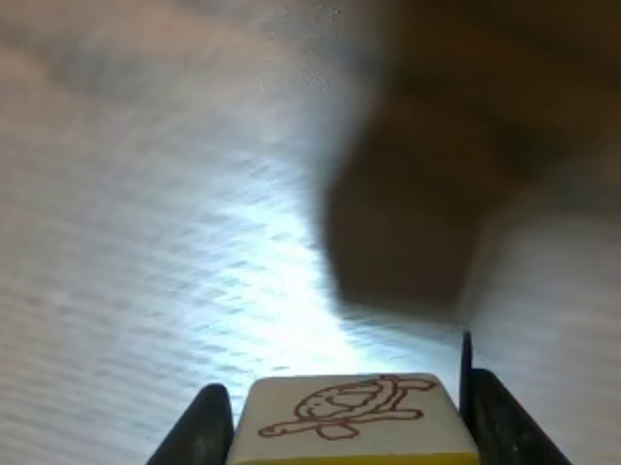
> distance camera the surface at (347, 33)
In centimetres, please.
10.7
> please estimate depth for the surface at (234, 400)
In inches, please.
5.6
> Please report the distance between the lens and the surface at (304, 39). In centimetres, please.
10.9
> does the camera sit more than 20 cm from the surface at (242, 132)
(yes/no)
No.
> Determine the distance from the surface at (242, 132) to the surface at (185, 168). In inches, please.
0.5
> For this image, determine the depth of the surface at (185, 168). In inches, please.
4.8
